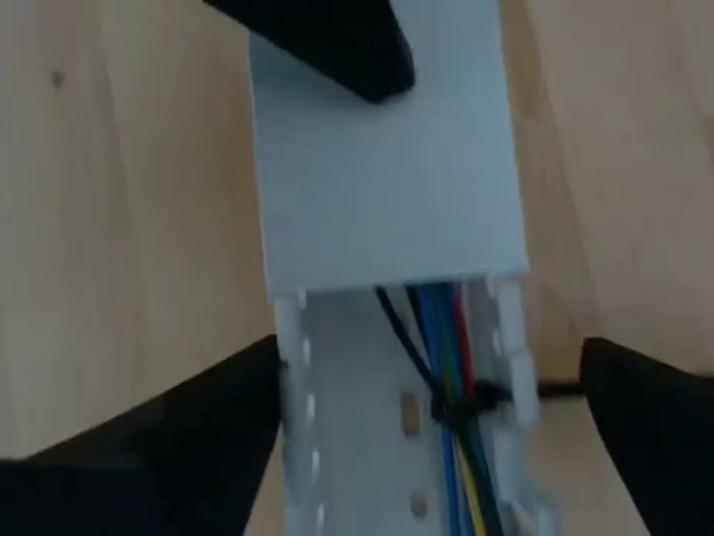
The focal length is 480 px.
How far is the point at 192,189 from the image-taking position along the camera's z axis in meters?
0.154

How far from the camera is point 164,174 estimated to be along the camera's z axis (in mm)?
154

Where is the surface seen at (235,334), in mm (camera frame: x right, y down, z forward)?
(-36, 20, 147)

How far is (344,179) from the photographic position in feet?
0.301

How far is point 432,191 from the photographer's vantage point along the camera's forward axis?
8.9 centimetres

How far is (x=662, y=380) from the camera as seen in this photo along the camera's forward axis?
0.078 metres

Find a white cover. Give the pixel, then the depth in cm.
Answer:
[378,179], 9.1 cm

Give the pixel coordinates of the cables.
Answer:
(439, 343)

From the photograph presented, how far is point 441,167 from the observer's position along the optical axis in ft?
0.293

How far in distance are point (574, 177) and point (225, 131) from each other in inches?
4.29

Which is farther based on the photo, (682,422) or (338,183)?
(338,183)

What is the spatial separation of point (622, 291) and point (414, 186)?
0.087 meters

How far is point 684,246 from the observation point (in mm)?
137

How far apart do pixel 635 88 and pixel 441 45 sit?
0.296 ft

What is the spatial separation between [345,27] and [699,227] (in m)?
0.127

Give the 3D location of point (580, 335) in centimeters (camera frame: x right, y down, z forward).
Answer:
(6.6, 2.0, 13.6)

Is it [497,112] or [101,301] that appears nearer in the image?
[497,112]

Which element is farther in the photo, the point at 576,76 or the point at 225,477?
the point at 576,76

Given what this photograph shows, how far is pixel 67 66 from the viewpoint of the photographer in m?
0.159
